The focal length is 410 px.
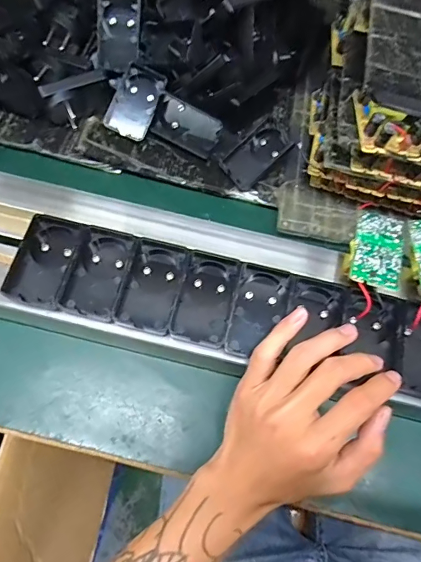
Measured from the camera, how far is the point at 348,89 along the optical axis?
349 millimetres

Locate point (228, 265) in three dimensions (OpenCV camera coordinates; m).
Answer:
(0.015, -0.012, 0.329)

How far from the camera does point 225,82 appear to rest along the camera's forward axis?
44.5 cm

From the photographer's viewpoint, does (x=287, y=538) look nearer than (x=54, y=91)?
No

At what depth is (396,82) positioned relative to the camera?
1.047 ft

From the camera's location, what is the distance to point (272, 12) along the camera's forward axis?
1.428ft

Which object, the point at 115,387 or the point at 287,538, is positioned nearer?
the point at 115,387

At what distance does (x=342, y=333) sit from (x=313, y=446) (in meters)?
0.08

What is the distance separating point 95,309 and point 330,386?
0.18 meters

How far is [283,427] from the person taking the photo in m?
0.26

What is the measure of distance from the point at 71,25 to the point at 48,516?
49.9 centimetres

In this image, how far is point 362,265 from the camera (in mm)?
309

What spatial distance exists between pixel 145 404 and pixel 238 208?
0.714 feet

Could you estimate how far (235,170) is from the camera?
425 millimetres

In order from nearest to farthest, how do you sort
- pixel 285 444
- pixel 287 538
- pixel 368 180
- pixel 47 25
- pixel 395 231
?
pixel 285 444 → pixel 395 231 → pixel 368 180 → pixel 47 25 → pixel 287 538

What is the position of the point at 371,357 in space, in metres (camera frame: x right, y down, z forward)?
(0.117, 0.056, 0.295)

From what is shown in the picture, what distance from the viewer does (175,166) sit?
427 mm

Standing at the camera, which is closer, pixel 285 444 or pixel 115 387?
pixel 285 444

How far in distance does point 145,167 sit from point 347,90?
0.669ft

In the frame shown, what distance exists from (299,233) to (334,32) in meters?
0.21

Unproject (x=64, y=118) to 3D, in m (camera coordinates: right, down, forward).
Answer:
(-0.149, -0.166, 0.415)

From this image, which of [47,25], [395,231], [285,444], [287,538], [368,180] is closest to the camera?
[285,444]

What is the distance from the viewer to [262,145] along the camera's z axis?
43.0cm
